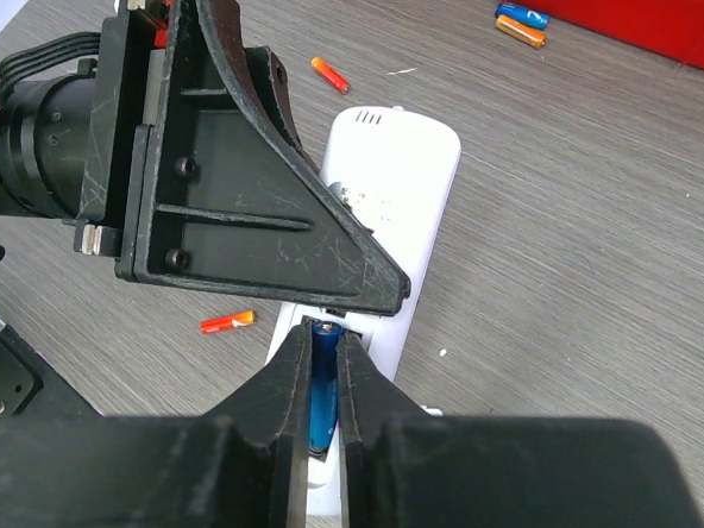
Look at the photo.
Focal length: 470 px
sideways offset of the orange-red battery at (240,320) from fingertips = left by 0.067 m
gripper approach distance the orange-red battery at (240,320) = 0.121 m
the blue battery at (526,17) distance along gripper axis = 0.322 m
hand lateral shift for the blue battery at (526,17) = right by 0.156 m
